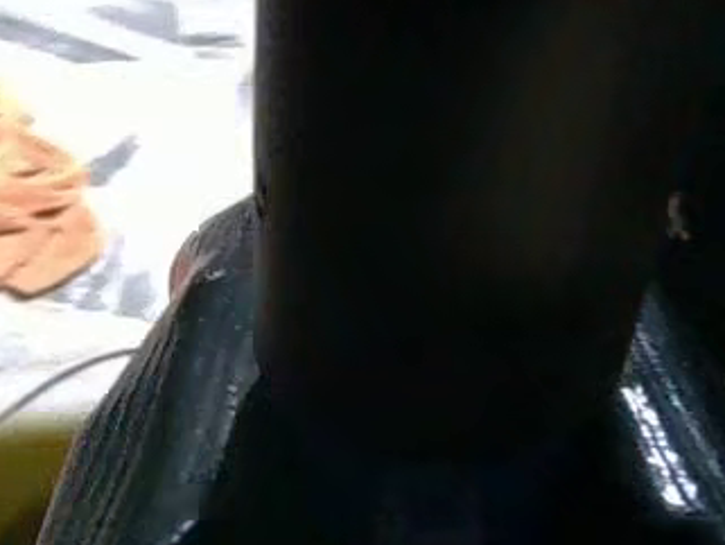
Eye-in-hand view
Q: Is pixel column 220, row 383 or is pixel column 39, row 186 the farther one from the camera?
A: pixel column 39, row 186
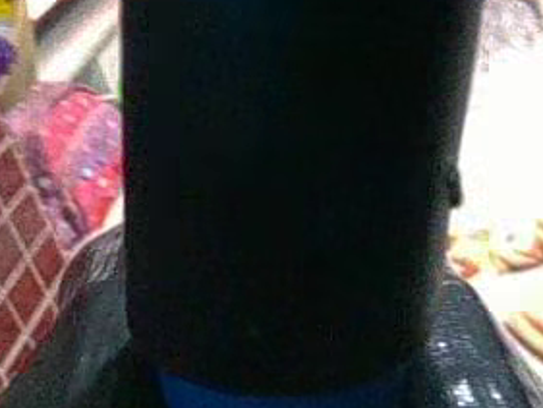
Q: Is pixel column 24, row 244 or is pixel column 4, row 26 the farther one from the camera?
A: pixel column 4, row 26
